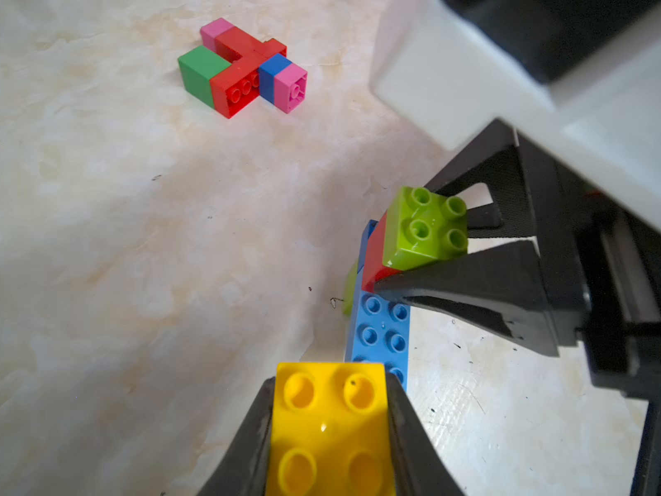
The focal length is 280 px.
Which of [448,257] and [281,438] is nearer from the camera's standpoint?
[281,438]

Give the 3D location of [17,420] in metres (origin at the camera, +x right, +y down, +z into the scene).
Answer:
(-0.175, 0.090, 0.154)

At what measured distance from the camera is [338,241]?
0.795 ft

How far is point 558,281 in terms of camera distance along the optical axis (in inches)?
3.10

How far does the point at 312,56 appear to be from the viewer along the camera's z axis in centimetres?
34.1

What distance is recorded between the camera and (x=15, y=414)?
155 mm

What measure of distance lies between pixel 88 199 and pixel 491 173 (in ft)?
0.897

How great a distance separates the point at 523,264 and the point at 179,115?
29.8 centimetres

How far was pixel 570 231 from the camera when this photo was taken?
0.268ft

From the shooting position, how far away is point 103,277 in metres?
0.191

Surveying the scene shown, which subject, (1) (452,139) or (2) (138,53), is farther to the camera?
(2) (138,53)

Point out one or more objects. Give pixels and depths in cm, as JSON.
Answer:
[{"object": "long blue brick", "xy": [379, 330], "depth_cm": 15.6}, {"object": "yellow brick", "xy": [329, 429], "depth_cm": 7.5}]

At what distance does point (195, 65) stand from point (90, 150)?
11.5cm

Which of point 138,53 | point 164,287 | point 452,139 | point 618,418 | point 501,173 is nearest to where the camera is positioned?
point 452,139

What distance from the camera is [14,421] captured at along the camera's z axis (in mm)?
153

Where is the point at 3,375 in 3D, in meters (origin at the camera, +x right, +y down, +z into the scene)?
(-0.191, 0.070, 0.160)

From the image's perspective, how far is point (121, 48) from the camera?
281 millimetres

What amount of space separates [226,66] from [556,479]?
0.409m
